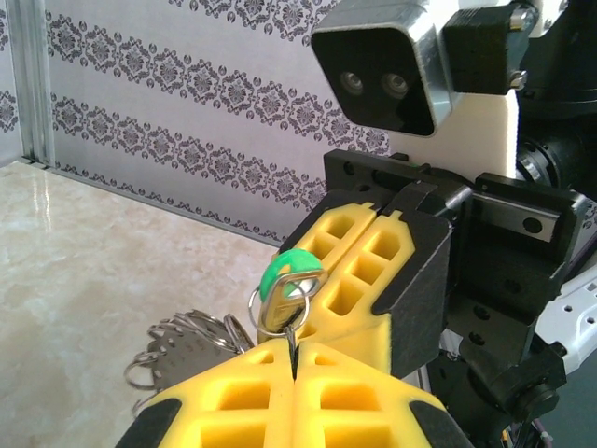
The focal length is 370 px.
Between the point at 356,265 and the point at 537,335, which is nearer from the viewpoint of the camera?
the point at 356,265

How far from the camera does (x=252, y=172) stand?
666mm

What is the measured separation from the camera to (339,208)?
0.14 meters

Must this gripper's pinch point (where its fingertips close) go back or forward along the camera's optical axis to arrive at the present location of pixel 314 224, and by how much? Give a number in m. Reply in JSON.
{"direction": "forward", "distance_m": 0.047}

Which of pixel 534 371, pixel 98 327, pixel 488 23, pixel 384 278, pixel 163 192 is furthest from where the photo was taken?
pixel 163 192

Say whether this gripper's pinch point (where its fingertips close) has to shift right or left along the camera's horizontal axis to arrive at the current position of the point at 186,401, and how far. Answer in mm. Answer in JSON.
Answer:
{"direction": "left", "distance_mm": 19}

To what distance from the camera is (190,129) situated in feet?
2.12

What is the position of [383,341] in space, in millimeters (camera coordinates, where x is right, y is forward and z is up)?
(27, 109, -34)

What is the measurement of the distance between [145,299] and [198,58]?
0.39 metres

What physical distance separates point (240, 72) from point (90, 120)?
0.30 m

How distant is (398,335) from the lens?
4.52 inches

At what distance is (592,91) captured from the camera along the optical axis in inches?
6.04

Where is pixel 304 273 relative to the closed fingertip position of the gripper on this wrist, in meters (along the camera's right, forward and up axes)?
(0.003, 0.019, 0.020)

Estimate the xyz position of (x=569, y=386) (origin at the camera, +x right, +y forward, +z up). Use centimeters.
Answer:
(39.5, 51.7, -22.7)

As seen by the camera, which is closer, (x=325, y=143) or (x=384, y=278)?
(x=384, y=278)

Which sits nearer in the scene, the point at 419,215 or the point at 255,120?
the point at 419,215

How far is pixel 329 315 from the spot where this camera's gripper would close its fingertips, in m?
0.02

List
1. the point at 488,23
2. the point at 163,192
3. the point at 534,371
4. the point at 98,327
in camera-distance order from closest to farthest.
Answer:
the point at 488,23 < the point at 534,371 < the point at 98,327 < the point at 163,192

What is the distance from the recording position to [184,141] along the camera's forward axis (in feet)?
2.16

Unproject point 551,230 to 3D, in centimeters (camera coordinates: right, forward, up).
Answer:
(8.4, 11.8, -0.1)

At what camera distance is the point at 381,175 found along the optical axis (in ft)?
0.50

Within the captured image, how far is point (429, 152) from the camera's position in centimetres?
15.2

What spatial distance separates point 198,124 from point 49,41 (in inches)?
11.06

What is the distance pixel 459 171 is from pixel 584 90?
6.7 centimetres

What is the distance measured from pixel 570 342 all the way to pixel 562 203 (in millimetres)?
286

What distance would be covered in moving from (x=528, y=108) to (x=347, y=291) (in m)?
0.13

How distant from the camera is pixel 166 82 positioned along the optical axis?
24.17 inches
